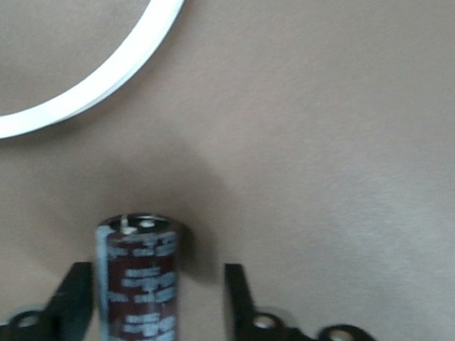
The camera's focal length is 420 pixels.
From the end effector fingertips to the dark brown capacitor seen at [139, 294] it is 0.026 m.
